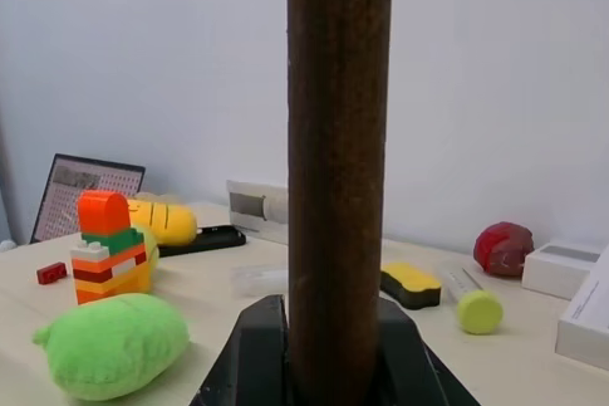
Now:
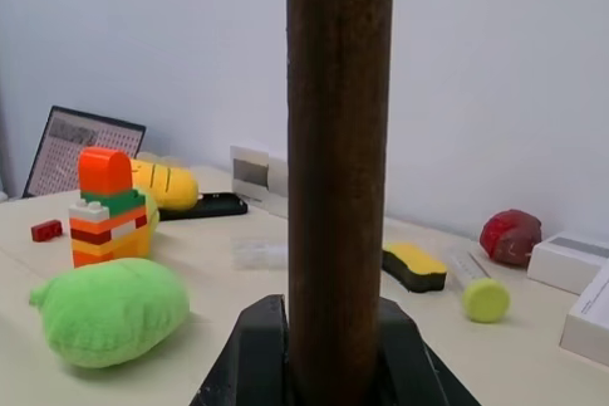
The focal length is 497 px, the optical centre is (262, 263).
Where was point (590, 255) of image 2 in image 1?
[579, 261]
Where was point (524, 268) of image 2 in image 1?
[517, 278]
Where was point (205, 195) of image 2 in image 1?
[204, 229]
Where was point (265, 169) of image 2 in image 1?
[261, 200]
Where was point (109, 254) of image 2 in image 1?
[111, 291]
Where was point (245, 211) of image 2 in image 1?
[243, 242]
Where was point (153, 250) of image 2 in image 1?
[154, 286]
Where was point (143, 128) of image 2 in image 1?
[143, 169]
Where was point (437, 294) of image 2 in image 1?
[433, 310]
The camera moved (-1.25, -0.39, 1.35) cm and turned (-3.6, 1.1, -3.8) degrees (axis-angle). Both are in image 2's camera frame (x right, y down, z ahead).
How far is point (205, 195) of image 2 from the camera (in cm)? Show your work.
In image 1: (204, 229)
Lens distortion: small
With the camera's turn undone = (204, 229) rotated by (3.6, -1.1, 3.8) degrees = (197, 193)
Shift in x = 197 - 205 = -8 px, too small to triangulate
Depth ≈ 67.8 cm
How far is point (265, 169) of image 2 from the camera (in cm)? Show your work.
In image 1: (261, 200)
Lens distortion: small
With the camera's turn undone = (261, 200) rotated by (3.6, -1.1, 3.8) degrees = (257, 168)
Shift in x = 257 - 265 = -8 px, too small to triangulate
Depth ≈ 64.9 cm
